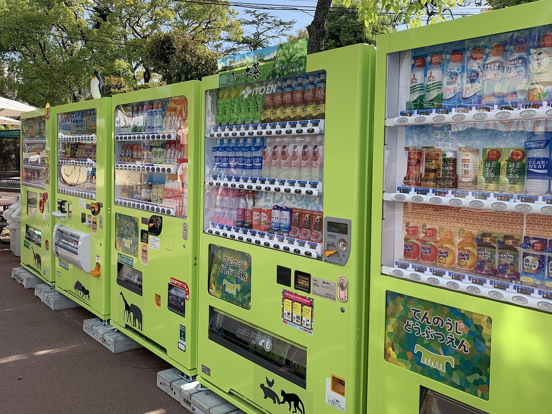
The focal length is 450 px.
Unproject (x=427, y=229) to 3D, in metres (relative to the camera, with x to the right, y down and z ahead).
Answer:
(0.74, 0.11, 2.19)

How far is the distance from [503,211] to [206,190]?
208 cm

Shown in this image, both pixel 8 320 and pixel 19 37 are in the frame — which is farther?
pixel 19 37

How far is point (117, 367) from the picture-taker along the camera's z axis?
13.0 feet

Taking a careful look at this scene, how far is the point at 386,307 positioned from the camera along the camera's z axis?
2223 mm

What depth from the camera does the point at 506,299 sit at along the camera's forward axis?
5.95ft

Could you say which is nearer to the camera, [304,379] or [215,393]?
[304,379]

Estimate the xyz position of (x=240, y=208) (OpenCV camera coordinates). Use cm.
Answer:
(-26, 1, 324)

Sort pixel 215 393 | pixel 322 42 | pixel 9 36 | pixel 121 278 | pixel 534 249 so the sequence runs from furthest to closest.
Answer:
pixel 9 36 > pixel 322 42 > pixel 121 278 > pixel 215 393 > pixel 534 249

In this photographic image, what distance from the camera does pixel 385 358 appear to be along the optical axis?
2.24 meters

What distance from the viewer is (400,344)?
220 centimetres

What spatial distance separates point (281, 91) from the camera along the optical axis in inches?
115

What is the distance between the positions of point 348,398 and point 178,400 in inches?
62.4

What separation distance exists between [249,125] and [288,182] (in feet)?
1.81

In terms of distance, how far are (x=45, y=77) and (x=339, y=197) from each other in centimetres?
2073

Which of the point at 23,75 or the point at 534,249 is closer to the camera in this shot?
the point at 534,249

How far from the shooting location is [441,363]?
207 cm

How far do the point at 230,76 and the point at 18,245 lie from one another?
668 centimetres

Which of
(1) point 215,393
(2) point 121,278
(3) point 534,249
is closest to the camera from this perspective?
(3) point 534,249

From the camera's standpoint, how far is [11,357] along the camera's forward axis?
408 cm

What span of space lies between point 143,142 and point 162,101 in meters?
0.61

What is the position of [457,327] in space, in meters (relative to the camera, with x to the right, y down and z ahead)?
(0.81, 0.54, 2.01)

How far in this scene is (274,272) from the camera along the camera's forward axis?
2764 millimetres
